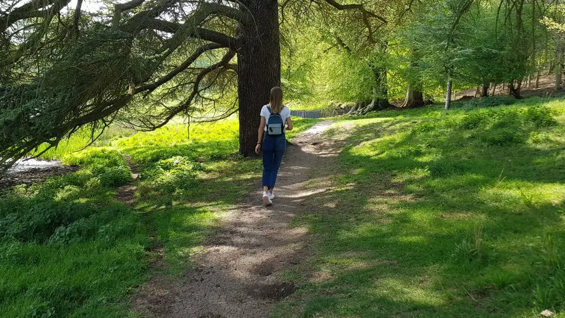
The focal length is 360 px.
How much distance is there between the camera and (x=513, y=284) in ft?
9.51

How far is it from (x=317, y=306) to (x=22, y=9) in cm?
646

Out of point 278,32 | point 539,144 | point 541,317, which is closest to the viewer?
point 541,317

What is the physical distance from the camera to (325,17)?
42.0 feet

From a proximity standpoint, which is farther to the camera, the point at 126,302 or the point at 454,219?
the point at 454,219

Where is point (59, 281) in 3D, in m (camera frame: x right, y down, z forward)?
(-2.30, 1.27, 3.80)

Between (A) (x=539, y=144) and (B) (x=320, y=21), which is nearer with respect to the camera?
(A) (x=539, y=144)

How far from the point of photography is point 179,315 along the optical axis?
3.54 meters

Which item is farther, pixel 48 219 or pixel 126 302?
pixel 48 219

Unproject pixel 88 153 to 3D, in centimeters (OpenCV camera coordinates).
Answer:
(-781, -23, 1474)

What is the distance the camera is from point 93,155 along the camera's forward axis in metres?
13.7

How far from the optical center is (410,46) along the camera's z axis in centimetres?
2225

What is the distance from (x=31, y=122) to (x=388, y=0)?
10084 millimetres

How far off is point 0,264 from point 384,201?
17.3 feet

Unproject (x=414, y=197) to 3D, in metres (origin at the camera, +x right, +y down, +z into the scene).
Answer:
(2.18, 0.64, 5.78)

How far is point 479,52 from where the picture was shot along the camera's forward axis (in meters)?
19.2

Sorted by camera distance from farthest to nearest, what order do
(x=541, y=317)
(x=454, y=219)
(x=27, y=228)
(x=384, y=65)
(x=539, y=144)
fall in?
(x=384, y=65)
(x=539, y=144)
(x=27, y=228)
(x=454, y=219)
(x=541, y=317)

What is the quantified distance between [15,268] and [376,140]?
9900mm

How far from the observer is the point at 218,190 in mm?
8156

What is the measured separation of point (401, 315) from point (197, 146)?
42.7 ft

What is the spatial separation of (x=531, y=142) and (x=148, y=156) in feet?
39.5

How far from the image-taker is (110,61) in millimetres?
6127

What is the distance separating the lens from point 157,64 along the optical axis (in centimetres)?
667
